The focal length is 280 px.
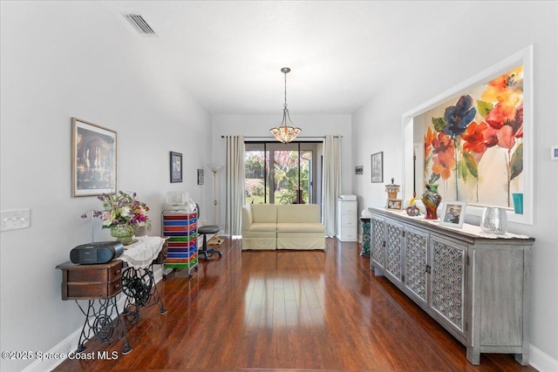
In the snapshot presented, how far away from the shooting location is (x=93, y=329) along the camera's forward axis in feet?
7.70

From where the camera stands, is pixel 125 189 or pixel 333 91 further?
pixel 333 91

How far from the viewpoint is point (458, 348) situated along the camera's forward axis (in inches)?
89.6

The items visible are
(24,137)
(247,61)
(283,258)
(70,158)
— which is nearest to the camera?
(24,137)

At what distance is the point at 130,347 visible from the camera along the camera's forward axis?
229cm

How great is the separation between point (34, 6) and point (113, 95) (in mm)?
993

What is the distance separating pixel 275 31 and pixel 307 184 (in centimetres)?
458

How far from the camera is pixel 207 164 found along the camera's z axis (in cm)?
623

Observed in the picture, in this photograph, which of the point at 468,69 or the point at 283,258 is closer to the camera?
the point at 468,69

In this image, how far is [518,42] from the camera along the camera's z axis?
7.22 feet

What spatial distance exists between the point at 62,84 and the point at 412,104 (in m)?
3.96

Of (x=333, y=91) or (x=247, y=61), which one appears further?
(x=333, y=91)

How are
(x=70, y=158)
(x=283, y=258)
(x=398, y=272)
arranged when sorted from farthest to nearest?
(x=283, y=258)
(x=398, y=272)
(x=70, y=158)

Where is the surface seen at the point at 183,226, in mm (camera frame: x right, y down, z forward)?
(-1365, 586, 3953)

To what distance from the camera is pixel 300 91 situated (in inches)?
205

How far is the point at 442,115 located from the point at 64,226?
4439 millimetres

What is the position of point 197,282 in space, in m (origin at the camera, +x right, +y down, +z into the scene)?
(-1.11, 1.32, 3.77)

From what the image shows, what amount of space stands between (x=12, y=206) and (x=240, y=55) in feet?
9.70

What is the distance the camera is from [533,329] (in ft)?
6.78

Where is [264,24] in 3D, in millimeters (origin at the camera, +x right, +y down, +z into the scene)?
(-155, -1741, 2984)

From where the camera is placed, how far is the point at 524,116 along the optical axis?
216 cm

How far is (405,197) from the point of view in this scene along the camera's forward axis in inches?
161

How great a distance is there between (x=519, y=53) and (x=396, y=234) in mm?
2092
